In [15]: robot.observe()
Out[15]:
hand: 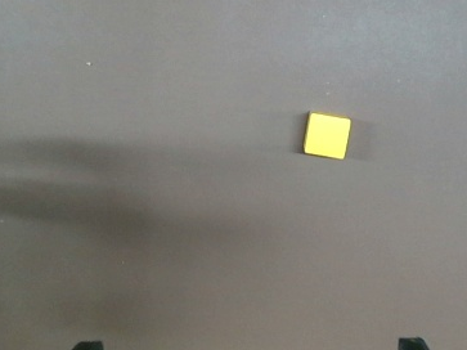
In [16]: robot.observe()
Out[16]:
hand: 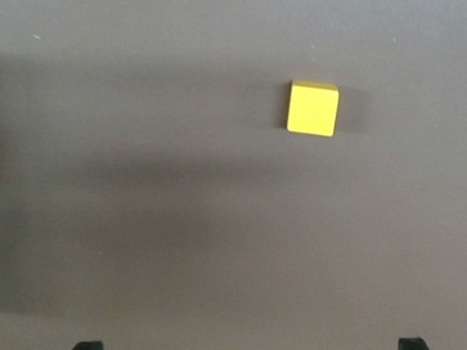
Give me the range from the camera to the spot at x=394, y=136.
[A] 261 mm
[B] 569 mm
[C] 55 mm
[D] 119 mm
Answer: [B]
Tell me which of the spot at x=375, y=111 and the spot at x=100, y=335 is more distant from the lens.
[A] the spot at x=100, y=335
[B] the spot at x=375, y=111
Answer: [A]
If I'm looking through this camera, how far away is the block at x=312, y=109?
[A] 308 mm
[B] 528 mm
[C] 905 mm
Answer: [B]
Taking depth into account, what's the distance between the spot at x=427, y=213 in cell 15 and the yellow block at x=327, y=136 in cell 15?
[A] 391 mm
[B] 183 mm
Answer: [B]
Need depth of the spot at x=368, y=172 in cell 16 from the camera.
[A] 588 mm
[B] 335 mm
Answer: [A]
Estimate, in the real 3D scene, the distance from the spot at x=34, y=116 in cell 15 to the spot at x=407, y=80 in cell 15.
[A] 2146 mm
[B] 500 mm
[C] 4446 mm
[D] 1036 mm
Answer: [B]
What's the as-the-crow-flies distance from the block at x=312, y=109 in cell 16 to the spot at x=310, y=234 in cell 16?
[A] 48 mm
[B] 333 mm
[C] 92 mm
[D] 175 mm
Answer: [D]
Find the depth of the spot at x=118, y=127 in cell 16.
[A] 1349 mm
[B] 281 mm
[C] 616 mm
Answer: [C]
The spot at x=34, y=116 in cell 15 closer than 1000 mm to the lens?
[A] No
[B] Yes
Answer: [B]
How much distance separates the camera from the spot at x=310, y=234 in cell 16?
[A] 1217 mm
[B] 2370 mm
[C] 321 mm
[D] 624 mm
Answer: [D]
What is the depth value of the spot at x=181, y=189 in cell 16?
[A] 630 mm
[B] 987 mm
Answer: [A]
